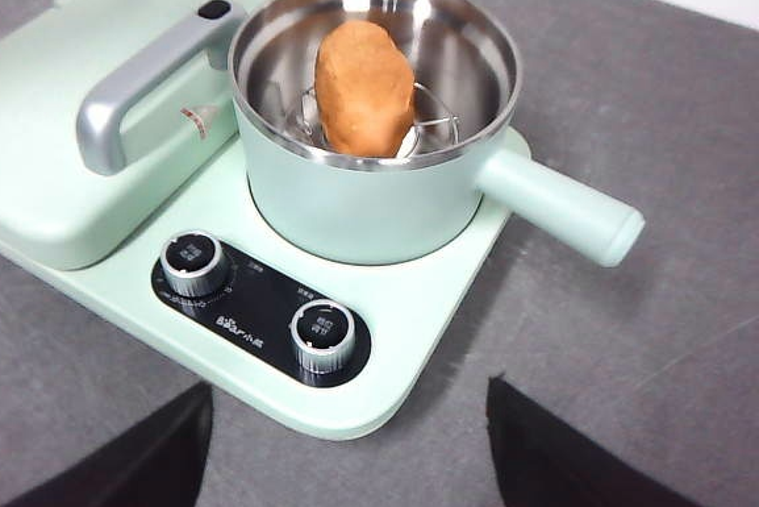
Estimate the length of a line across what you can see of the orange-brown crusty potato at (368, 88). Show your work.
Physical size ≈ 5.4 cm
Edge pixels: (315, 88), (415, 88)
Apparent size = 415 - 315 = 100 px
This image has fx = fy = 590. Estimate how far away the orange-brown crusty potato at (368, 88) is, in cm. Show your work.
Depth = focal length × physical size / apparent size = 590 × 5.4 / 100 = 31.9 cm
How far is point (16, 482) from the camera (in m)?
0.325
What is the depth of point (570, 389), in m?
0.367
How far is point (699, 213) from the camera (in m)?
0.454
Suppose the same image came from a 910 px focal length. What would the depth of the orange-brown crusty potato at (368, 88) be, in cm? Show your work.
Depth = focal length × physical size / apparent size = 910 × 5.4 / 100 = 49.1 cm
